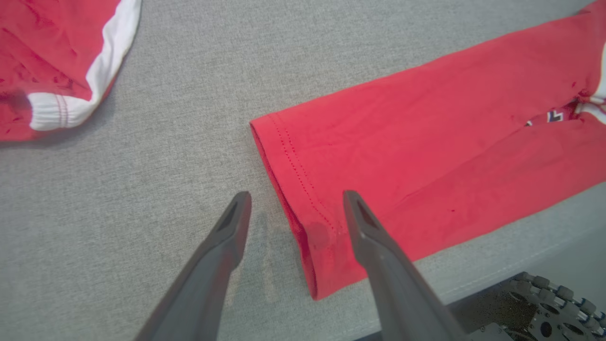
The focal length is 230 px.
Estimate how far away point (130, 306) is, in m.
0.14
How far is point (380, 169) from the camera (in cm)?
15.8
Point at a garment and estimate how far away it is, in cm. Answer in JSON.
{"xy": [415, 139], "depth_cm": 16.6}
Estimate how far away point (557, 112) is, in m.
0.19
